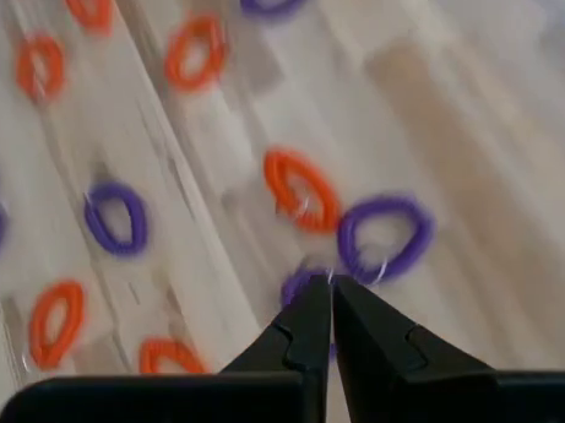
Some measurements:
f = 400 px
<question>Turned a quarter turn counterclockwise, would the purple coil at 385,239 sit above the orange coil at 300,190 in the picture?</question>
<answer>Yes</answer>
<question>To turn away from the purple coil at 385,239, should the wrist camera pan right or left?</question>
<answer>Left</answer>
